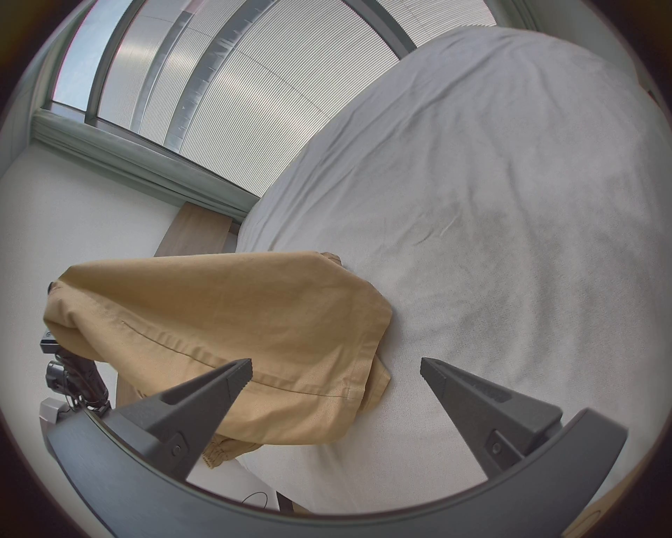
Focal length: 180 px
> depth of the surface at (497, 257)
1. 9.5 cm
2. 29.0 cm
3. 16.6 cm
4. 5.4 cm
3
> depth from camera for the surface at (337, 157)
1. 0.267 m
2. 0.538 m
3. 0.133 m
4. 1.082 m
2
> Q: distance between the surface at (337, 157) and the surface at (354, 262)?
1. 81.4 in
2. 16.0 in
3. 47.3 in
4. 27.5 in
2
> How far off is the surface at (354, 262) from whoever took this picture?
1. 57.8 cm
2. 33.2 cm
2
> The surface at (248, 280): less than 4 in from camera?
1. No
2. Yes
1
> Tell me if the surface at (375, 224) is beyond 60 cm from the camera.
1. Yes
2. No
2
